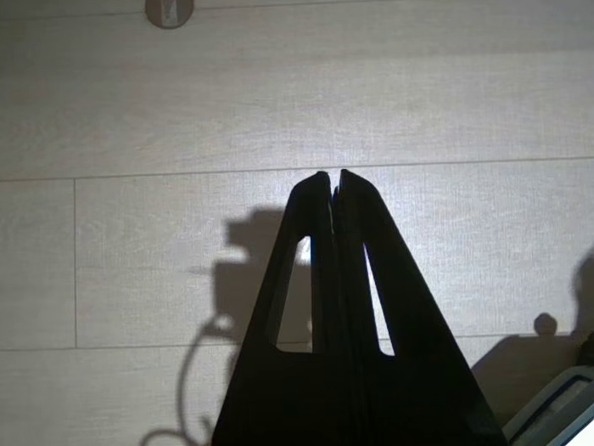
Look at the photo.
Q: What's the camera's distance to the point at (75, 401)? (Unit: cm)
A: 62.7 cm.
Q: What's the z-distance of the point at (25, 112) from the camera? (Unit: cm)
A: 64.0 cm.
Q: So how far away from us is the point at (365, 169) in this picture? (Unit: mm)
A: 649 mm.
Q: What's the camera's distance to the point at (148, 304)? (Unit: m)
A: 0.630 m.
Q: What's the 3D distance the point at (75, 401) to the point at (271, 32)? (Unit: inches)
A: 18.8 in.
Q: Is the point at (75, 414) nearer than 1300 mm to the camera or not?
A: Yes.
